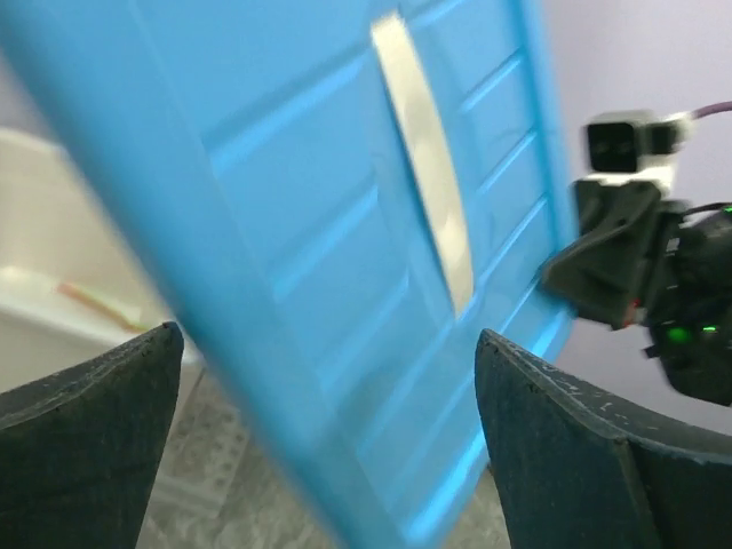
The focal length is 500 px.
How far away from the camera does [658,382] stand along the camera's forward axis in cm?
79.2

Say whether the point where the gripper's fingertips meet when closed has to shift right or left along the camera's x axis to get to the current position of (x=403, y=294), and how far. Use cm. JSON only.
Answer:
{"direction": "right", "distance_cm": 2.7}

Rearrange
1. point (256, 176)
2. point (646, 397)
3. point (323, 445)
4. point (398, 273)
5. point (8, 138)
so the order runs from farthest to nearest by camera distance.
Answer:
point (646, 397) > point (8, 138) > point (398, 273) > point (323, 445) > point (256, 176)

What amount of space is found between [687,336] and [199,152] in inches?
16.34

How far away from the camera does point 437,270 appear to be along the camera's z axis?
0.23 meters

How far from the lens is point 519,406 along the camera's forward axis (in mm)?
110

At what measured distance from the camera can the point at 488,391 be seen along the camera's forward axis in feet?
0.43

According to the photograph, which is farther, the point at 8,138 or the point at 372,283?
the point at 8,138

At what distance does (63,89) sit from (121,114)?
0.01 metres

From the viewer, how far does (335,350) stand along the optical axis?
0.19 metres

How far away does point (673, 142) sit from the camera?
1.181 feet

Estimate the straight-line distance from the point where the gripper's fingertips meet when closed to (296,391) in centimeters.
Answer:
3.2

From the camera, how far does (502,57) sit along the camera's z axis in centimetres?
24.0

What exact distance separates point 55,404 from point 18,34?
7.6 cm

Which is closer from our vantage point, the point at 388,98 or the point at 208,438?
the point at 388,98

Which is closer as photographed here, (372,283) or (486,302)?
(372,283)

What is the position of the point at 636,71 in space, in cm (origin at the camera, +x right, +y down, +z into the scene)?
(38.3, -28.7, 70.8)

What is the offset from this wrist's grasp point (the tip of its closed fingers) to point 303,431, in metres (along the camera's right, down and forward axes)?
(-0.011, 0.037, 0.024)

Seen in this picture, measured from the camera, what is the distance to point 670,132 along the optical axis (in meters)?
0.36

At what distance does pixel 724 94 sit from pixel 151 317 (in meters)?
0.81

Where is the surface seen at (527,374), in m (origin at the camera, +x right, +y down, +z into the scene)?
(0.034, 0.021, 0.105)

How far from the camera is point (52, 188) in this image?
0.55 metres

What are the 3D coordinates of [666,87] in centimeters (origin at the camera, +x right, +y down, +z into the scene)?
(41.6, -25.9, 69.4)

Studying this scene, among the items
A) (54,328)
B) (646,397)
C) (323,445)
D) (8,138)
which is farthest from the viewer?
(646,397)

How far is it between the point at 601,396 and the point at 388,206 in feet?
0.39

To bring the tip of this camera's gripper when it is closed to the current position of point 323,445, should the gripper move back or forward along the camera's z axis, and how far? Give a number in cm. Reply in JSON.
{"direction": "forward", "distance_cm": 3.2}

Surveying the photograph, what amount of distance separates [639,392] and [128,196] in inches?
34.71
